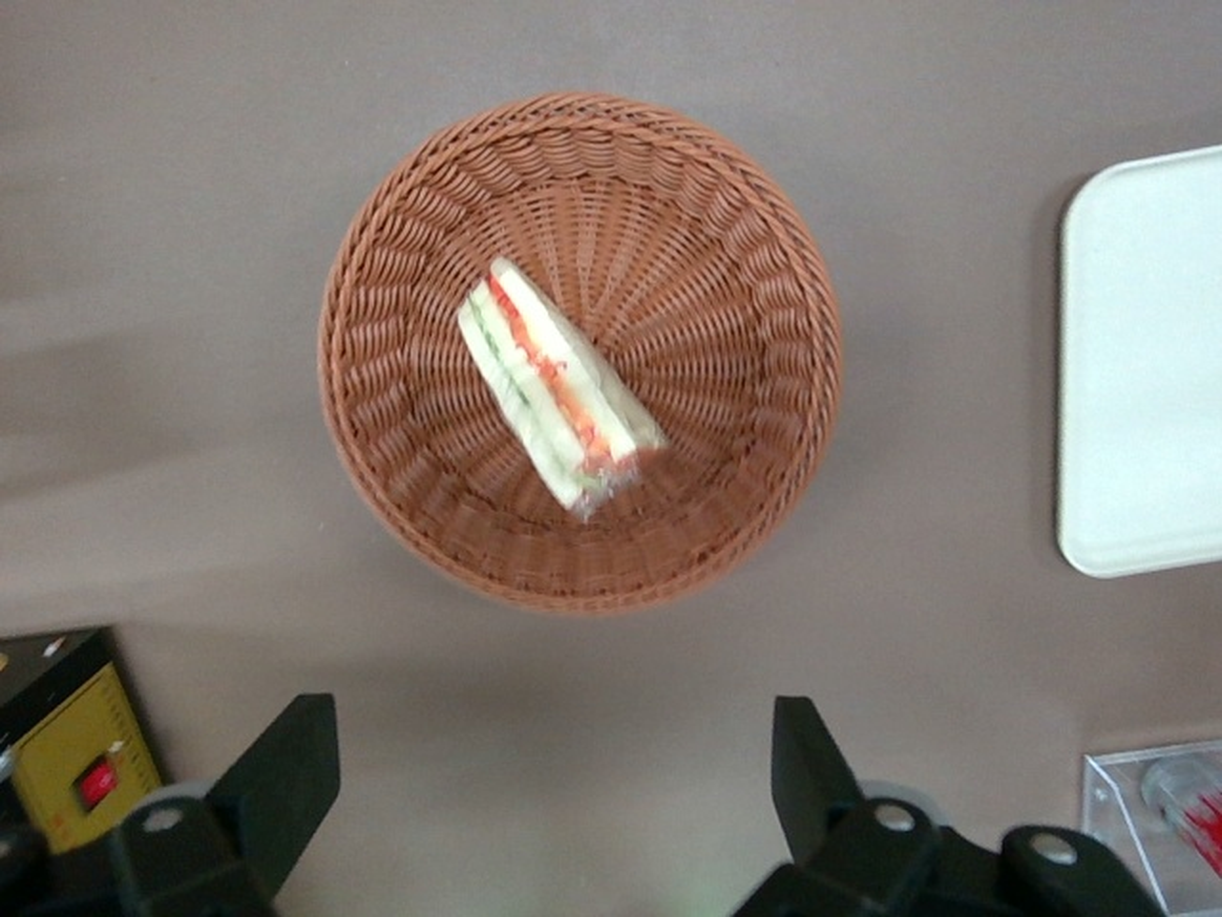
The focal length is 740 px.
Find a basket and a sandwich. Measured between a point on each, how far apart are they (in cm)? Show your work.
Basket: at (764, 249), depth ~ 40.4 cm
Sandwich: at (554, 390), depth ~ 37.0 cm
Gap across the image ~ 13.8 cm
Depth gap = 40.4 - 37.0 = 3.4 cm
Straight-line distance = sqrt(gap across the image**2 + depth gap**2) = sqrt(13.8**2 + 3.4**2) = 14.2 cm
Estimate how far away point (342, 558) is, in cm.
50.8
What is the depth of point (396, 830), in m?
0.58
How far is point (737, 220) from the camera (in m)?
0.40
